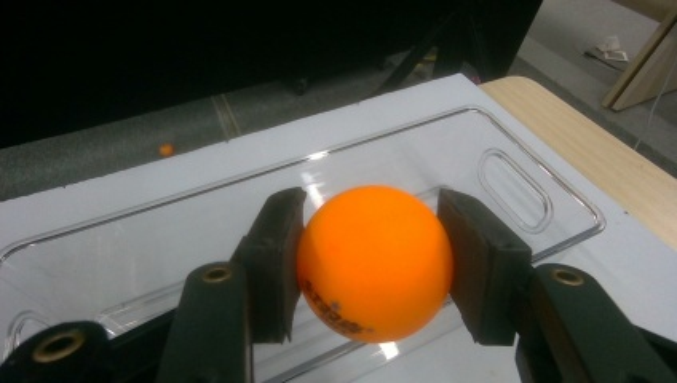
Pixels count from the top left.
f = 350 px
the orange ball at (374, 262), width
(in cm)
3.6 cm
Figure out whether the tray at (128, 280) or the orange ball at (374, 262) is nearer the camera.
the orange ball
